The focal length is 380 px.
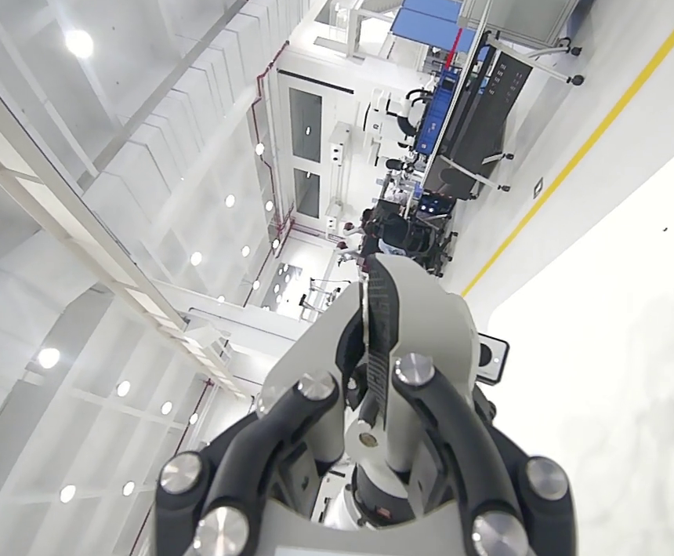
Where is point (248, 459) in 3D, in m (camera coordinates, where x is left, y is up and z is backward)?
(0.020, -0.040, -0.083)

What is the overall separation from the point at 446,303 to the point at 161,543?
0.326 feet

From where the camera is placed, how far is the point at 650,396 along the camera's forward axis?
30.5cm

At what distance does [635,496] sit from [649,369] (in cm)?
10.7

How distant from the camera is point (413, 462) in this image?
0.352ft

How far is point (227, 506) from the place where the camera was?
0.074 meters

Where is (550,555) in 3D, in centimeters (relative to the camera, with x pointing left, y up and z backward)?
(-4.2, -5.5, -7.0)

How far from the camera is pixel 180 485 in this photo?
82 millimetres

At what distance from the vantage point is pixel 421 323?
11.7cm

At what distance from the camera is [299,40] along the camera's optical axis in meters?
6.166

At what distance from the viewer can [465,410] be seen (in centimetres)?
9.3

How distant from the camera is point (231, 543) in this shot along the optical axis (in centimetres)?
6.8
